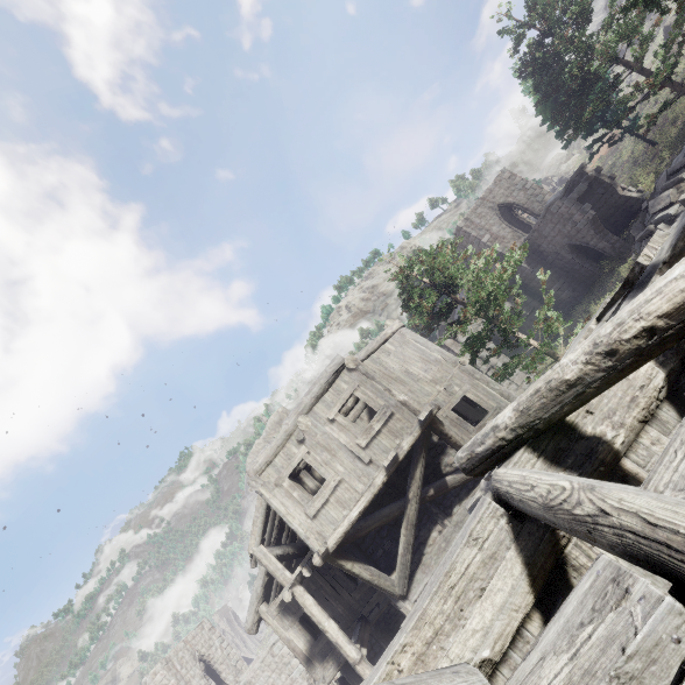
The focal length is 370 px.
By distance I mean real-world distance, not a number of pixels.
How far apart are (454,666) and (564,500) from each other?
1.26 meters

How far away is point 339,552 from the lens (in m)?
10.3

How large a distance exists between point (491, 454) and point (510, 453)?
0.74 feet

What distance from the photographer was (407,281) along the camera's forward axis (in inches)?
639

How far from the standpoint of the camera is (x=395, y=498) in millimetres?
12066

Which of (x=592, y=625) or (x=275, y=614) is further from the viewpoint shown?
(x=275, y=614)

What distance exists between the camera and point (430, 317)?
614 inches

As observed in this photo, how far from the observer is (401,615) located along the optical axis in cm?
1769

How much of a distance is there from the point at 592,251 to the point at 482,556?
92.0ft

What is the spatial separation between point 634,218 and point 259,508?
25485mm

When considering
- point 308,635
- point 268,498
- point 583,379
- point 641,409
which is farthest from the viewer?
point 308,635

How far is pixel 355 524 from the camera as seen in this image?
34.6 feet

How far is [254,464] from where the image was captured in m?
10.9

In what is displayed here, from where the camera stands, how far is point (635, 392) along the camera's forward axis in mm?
4152

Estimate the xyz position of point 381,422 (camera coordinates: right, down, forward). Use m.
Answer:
(1.11, 2.25, 10.50)

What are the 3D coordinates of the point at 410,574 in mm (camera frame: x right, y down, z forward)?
(2095, 7087, 11419)

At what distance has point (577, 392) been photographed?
11.5 feet

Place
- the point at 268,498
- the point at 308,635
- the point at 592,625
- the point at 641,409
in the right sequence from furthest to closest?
the point at 308,635, the point at 268,498, the point at 641,409, the point at 592,625

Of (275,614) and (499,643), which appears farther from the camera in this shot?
(275,614)

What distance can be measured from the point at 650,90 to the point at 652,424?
1905cm

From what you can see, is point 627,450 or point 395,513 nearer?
point 627,450

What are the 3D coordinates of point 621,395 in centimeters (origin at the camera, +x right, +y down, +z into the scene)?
(314, 60, 419)

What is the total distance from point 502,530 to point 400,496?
8.64m
